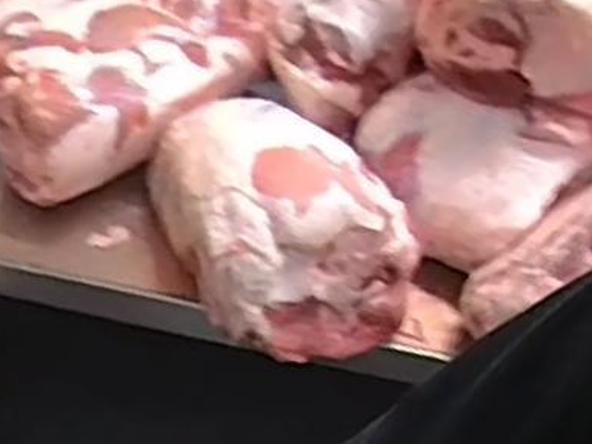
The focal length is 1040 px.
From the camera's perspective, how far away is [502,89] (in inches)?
40.97

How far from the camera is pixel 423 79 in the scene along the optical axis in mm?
1112

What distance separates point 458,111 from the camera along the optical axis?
3.495 feet

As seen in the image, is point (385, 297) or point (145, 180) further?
point (145, 180)

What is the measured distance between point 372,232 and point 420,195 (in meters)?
0.104

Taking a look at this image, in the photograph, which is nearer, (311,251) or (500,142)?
(311,251)

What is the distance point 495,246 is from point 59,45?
48.2 cm

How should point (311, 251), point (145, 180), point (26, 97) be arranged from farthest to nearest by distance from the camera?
point (145, 180)
point (26, 97)
point (311, 251)

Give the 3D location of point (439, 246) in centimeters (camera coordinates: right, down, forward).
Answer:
(14.0, 2.5, 104.7)

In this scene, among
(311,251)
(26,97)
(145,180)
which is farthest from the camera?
(145,180)

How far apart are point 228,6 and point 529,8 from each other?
421mm

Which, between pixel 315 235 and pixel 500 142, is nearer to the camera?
pixel 315 235

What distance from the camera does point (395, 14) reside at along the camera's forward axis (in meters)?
1.128

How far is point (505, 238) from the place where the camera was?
103.8 cm

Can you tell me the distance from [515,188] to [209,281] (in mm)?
310

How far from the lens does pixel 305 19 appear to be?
108.2 cm

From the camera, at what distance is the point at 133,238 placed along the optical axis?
1094 millimetres

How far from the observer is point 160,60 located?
1113mm

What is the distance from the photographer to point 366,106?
44.90 inches

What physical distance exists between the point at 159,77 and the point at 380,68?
9.17 inches

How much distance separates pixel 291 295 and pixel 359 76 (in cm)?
27.0

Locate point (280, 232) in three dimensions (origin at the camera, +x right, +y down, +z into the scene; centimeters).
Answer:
(-1.4, 1.0, 93.1)

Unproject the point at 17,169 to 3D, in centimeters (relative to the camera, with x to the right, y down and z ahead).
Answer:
(-28.7, -5.5, 106.4)
